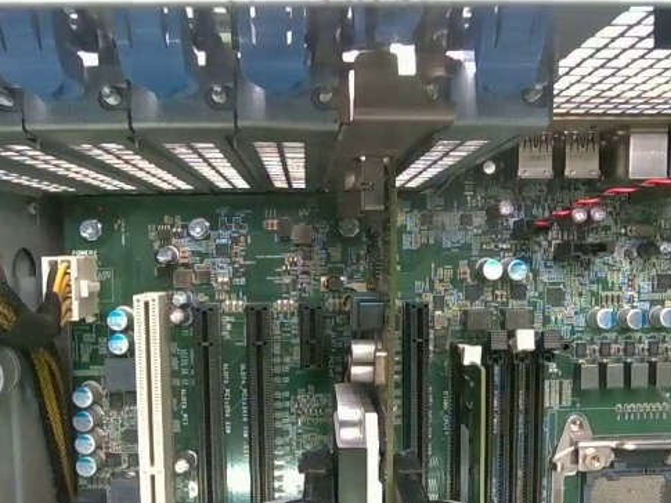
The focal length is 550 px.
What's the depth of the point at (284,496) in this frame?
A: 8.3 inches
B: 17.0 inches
A
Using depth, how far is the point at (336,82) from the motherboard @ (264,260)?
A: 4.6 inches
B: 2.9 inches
A
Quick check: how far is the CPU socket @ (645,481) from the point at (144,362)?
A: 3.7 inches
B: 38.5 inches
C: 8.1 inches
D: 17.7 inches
C
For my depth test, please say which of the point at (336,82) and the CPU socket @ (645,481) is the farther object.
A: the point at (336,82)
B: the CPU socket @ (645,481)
B
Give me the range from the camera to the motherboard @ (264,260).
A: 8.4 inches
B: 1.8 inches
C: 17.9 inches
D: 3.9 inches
A
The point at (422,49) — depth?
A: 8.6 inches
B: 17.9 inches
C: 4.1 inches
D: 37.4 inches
C
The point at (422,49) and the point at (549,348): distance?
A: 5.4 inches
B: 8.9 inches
A
